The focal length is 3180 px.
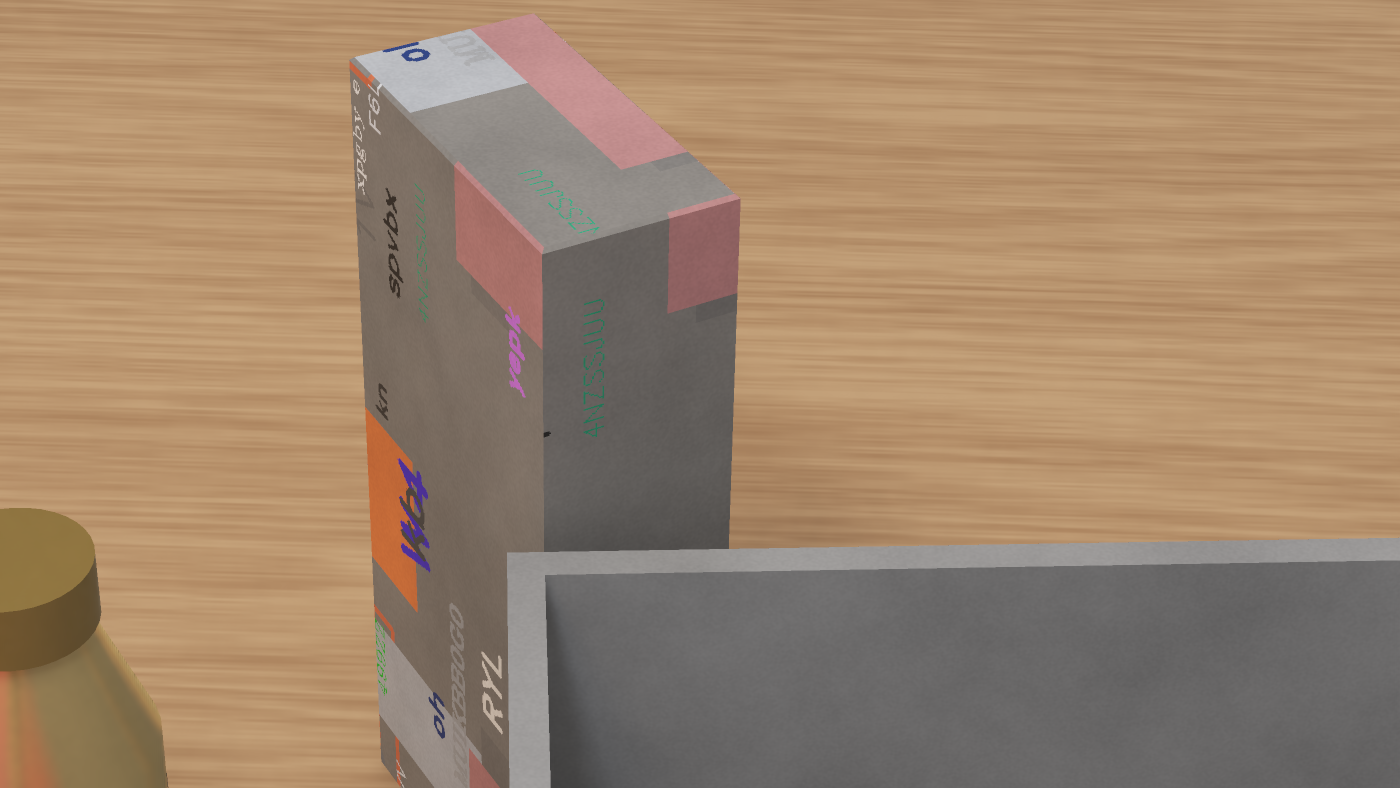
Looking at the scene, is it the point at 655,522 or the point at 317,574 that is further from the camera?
the point at 317,574

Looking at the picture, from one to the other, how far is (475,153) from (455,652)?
11.9 centimetres

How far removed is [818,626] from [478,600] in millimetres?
79

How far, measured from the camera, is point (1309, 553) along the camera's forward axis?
59.1 cm

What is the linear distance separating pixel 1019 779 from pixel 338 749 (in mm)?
179

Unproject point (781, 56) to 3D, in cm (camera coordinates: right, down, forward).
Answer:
(2.6, -10.6, 99.6)

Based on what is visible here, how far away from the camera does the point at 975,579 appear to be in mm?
587

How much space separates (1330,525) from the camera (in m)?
0.800

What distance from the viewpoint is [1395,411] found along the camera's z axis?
2.763 feet

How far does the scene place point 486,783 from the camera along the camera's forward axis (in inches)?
25.96

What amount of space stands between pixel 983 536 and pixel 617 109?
0.229 m

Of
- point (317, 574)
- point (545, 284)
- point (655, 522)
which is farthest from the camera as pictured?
point (317, 574)

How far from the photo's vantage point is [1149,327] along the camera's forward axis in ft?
2.864

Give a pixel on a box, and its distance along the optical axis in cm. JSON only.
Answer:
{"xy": [524, 358], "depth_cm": 57.9}

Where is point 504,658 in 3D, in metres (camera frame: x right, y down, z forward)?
(-0.039, 0.052, 0.630)

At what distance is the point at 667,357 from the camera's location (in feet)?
1.925

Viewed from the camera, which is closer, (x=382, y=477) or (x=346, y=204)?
(x=382, y=477)

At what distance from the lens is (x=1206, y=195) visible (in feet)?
3.057
